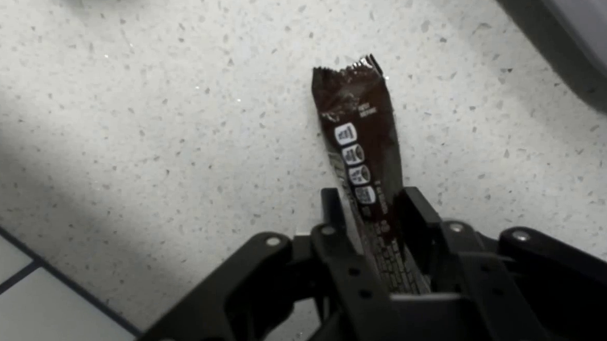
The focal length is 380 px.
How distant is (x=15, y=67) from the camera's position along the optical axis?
0.184 metres

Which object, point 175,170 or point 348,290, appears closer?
point 348,290

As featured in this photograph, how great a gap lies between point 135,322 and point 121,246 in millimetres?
52

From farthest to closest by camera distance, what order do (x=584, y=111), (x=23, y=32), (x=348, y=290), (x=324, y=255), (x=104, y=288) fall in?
(x=104, y=288) > (x=23, y=32) > (x=584, y=111) > (x=324, y=255) > (x=348, y=290)

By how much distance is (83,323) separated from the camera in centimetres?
21.3

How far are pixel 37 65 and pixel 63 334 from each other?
139 millimetres

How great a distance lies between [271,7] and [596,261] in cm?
14.4

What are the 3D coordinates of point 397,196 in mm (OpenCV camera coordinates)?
(39, 11, 155)

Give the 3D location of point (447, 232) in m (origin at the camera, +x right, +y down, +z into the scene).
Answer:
(0.046, 0.020, 0.121)

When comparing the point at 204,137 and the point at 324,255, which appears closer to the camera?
the point at 324,255

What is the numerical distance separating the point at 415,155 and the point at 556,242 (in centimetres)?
6.8

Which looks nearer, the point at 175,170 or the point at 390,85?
the point at 390,85

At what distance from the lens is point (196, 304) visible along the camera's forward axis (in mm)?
91

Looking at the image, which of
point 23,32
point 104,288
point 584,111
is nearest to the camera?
point 584,111

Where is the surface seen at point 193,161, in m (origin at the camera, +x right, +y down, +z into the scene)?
(-0.055, -0.004, 0.187)

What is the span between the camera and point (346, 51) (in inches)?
6.31

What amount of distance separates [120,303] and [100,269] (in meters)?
0.024

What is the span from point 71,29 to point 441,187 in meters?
0.186

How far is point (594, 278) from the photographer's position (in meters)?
0.098

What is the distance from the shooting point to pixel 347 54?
0.161 meters

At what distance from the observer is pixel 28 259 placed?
217 millimetres

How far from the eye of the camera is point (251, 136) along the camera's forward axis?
179 mm

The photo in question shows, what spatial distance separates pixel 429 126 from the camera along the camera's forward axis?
166mm
